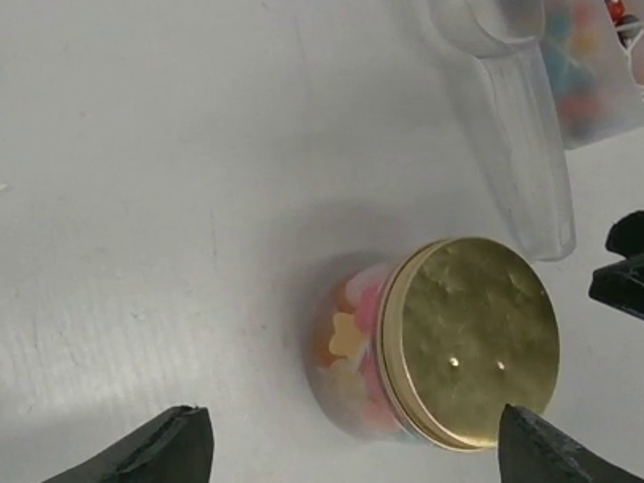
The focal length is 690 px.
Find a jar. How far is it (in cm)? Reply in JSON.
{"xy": [436, 337], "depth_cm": 25.4}
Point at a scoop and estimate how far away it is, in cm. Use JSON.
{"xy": [487, 16], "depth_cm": 38.0}
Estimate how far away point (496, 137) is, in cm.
38.3
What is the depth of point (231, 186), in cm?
28.5
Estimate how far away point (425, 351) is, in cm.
25.1
